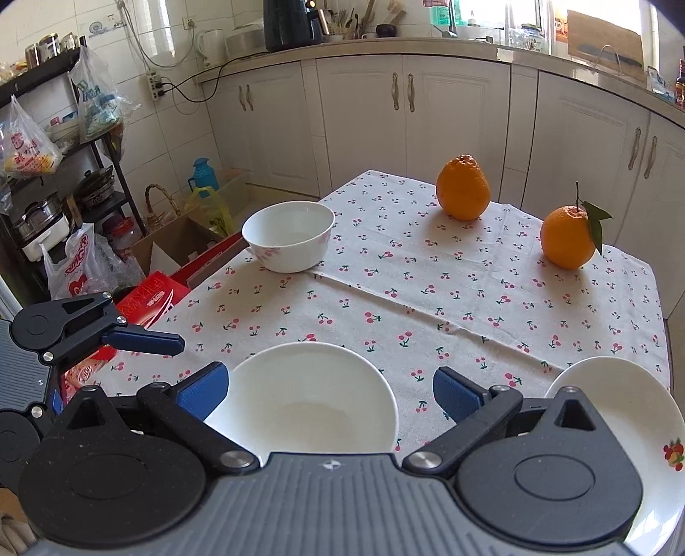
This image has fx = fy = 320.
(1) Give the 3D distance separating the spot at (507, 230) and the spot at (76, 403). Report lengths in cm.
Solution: 49
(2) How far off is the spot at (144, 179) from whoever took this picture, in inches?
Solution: 57
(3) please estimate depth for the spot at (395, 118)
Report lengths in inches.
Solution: 40
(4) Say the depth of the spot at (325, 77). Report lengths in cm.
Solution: 106
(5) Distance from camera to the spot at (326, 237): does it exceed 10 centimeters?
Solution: yes
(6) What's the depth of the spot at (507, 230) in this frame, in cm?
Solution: 41
